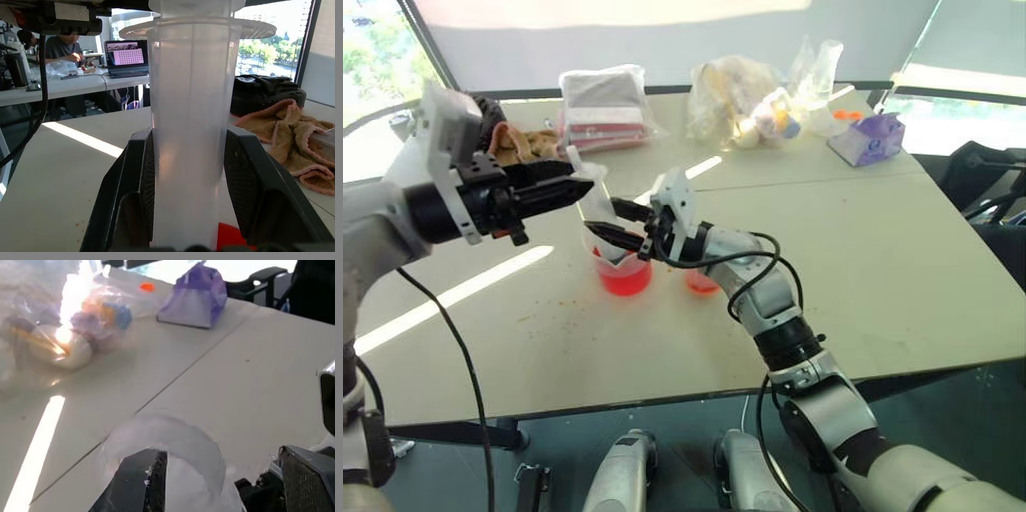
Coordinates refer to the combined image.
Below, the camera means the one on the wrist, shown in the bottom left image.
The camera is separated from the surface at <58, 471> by 15.8 in.
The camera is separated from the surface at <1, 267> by 24.1 in.
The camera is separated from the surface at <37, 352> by 20.5 in.
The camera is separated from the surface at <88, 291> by 22.7 in.
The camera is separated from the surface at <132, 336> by 25.3 in.
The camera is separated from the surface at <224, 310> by 29.3 in.
